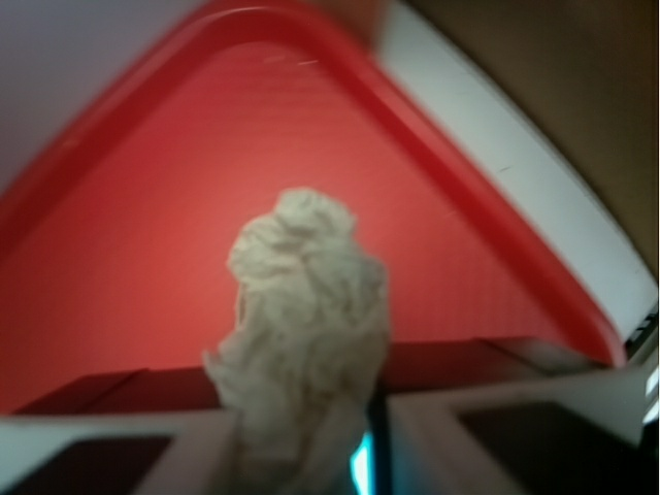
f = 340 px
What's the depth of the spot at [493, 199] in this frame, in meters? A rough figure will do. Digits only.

0.16

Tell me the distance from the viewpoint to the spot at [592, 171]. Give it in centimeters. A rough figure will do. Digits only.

16

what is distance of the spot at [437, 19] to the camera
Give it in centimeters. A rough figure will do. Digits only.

17

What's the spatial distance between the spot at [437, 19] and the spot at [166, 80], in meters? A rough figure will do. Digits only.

0.15

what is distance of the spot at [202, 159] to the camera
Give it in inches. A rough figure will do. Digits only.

7

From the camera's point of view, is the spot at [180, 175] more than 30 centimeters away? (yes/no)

No.

